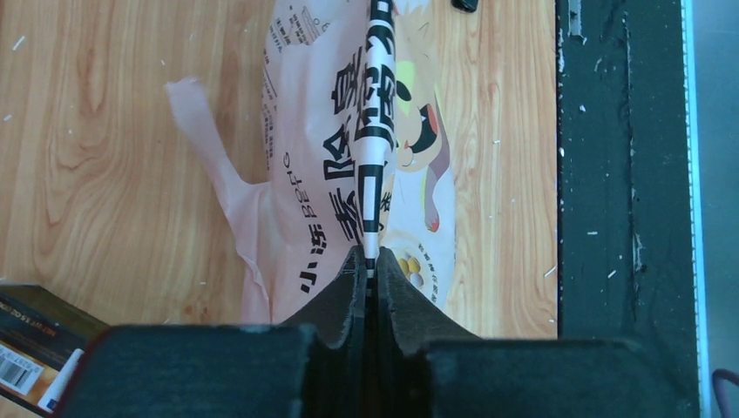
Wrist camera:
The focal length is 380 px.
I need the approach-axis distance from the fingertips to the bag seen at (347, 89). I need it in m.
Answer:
about 0.047 metres
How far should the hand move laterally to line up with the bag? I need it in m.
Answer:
0.010 metres left
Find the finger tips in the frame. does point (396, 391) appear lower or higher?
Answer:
lower
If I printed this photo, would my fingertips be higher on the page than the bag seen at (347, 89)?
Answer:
no
